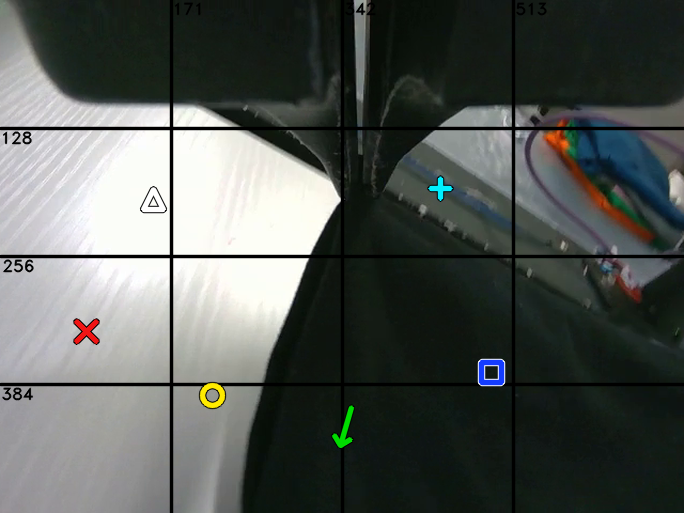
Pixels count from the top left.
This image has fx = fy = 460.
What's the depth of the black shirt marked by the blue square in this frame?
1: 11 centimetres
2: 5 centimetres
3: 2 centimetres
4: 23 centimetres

4: 23 centimetres

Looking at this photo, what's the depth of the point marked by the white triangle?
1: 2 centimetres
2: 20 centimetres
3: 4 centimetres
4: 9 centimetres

2: 20 centimetres

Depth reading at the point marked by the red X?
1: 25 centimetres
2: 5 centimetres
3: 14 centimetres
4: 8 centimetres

3: 14 centimetres

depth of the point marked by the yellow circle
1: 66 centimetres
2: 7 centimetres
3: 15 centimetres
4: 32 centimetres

3: 15 centimetres

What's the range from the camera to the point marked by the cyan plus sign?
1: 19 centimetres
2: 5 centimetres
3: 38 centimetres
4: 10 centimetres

3: 38 centimetres

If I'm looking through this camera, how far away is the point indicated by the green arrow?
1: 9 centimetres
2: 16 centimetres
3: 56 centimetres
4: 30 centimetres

2: 16 centimetres

